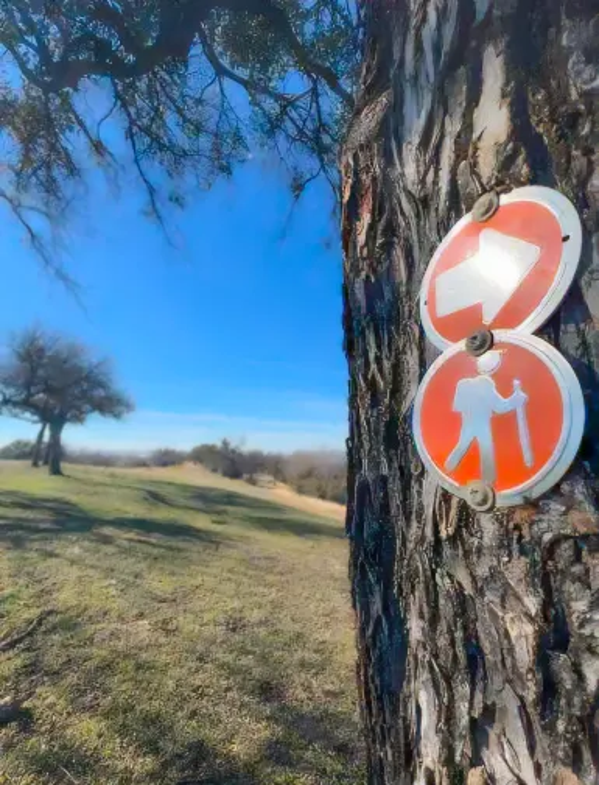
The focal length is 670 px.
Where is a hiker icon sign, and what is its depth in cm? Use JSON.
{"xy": [500, 418], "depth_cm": 36.3}
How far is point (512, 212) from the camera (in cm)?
37.8
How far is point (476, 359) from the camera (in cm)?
37.8
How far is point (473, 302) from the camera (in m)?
0.39
